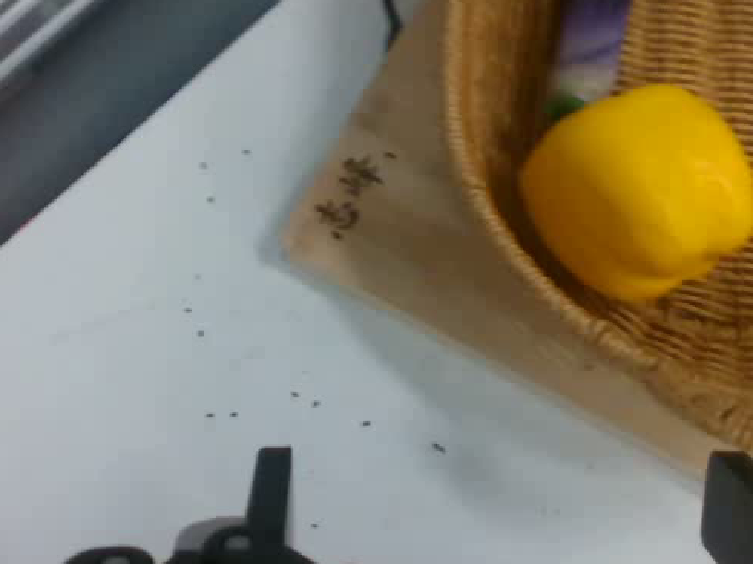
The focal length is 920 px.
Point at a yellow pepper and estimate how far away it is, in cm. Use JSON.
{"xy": [641, 192], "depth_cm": 35.1}
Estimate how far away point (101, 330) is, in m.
0.42
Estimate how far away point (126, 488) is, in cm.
40.1
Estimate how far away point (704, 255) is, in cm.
35.6
